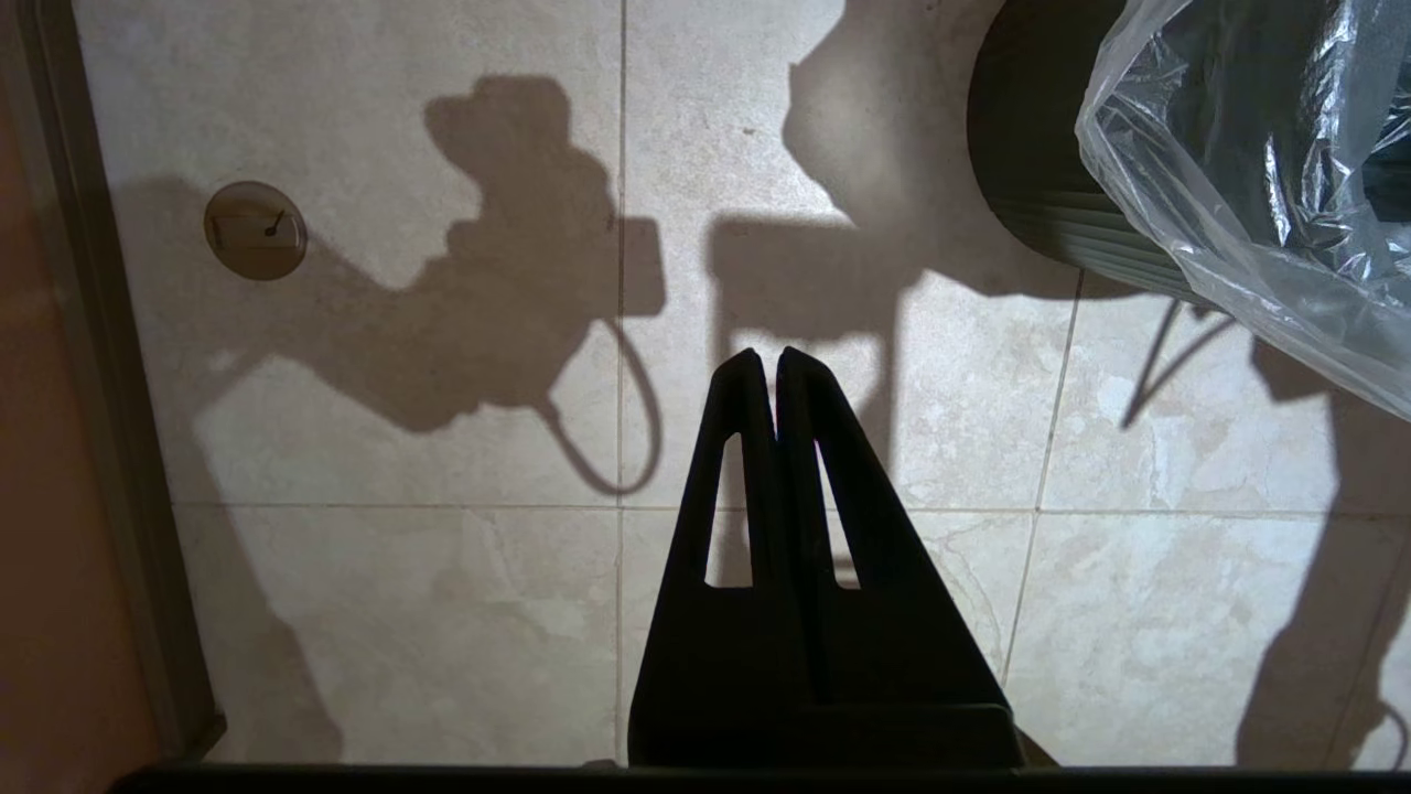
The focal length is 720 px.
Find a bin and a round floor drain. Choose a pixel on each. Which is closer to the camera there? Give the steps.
Bin: pixel (1025, 165), depth ~ 37.5 cm
Round floor drain: pixel (257, 228), depth ~ 43.4 cm
Compare the depths: 37.5 < 43.4
Answer: bin
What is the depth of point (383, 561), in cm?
50.4
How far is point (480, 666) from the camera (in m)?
0.532
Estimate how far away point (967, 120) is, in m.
0.444
